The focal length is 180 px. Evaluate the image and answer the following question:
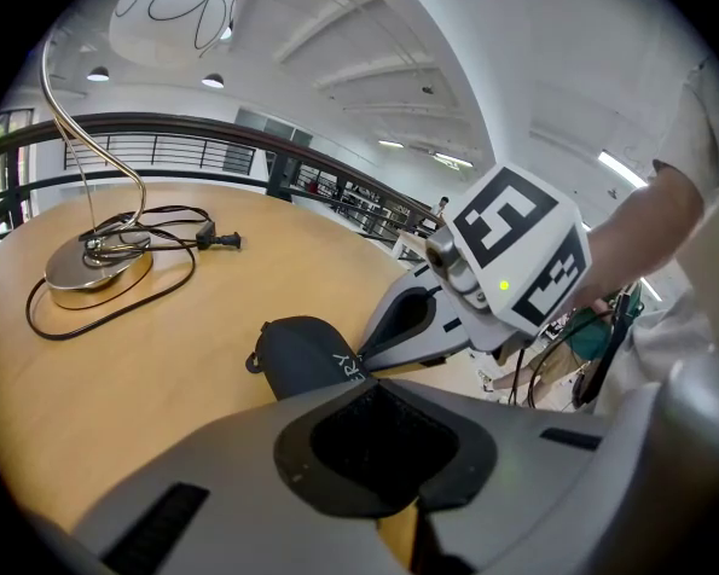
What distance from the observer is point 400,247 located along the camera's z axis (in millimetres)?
1278

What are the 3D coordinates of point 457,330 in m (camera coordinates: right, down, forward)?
(0.067, 0.029, 0.113)

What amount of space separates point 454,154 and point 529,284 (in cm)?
589.8

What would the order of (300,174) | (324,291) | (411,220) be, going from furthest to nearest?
1. (300,174)
2. (411,220)
3. (324,291)

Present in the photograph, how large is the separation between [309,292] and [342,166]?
1.002m

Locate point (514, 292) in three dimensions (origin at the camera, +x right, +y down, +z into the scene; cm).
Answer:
(7.0, 0.2, 6.7)

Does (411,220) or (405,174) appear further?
(405,174)

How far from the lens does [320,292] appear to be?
27.0 cm

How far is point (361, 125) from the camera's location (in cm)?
480.4

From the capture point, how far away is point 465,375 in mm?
243

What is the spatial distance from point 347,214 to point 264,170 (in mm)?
2447

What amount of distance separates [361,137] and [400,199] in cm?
581.6

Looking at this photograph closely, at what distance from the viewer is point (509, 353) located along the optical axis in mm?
108

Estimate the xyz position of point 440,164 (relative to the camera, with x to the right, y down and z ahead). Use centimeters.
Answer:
(242.8, -379.6, 468.3)

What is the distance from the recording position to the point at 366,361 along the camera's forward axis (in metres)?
0.156

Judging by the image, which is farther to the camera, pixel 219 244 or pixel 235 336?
pixel 219 244

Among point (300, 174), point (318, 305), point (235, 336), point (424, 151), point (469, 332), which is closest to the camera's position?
point (469, 332)

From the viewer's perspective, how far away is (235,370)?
0.131 metres

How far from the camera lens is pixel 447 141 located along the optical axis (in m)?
3.679

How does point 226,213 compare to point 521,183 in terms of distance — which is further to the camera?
point 226,213

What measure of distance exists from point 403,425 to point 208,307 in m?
0.208

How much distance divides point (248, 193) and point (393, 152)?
20.940ft

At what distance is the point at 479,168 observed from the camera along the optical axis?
3.805 metres
